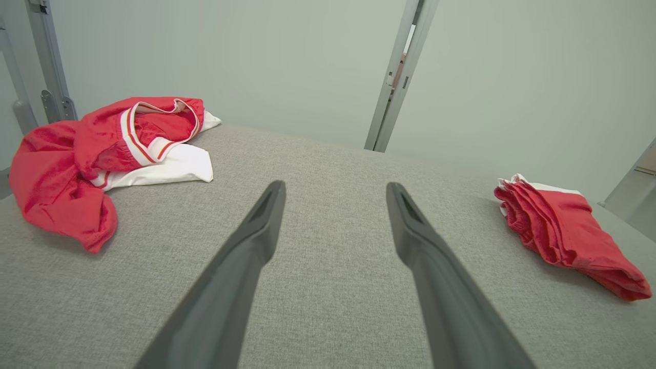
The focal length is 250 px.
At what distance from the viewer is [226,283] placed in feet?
0.209

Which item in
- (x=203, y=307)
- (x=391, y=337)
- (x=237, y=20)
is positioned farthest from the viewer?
(x=237, y=20)

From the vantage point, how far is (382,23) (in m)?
0.676

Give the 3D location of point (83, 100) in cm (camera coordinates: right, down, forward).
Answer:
(-79.5, -24.6, 77.9)

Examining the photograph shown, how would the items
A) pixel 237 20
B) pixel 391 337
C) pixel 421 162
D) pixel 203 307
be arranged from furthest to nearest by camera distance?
pixel 237 20, pixel 421 162, pixel 391 337, pixel 203 307

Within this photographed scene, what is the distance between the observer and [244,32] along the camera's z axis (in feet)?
2.257

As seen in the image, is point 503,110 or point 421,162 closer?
point 421,162

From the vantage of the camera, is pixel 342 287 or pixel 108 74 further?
pixel 108 74

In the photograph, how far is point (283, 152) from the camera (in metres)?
0.429

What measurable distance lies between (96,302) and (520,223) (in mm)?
468

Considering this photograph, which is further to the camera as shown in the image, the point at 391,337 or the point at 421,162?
the point at 421,162

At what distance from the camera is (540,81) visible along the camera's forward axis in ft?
2.445

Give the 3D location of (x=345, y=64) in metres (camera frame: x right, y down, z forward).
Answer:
(0.052, -0.327, 0.728)

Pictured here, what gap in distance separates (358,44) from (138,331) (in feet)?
2.470

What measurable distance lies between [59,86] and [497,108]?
1.394 metres

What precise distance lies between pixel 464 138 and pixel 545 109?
0.881 ft

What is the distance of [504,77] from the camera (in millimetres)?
741

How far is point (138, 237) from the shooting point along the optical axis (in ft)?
0.766

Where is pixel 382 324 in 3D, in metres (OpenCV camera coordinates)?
(0.047, 0.128, 0.213)

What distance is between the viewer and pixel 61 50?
2.311ft

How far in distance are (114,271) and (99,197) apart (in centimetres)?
8.7

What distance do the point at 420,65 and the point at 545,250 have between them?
599 millimetres

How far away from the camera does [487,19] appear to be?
66.7cm
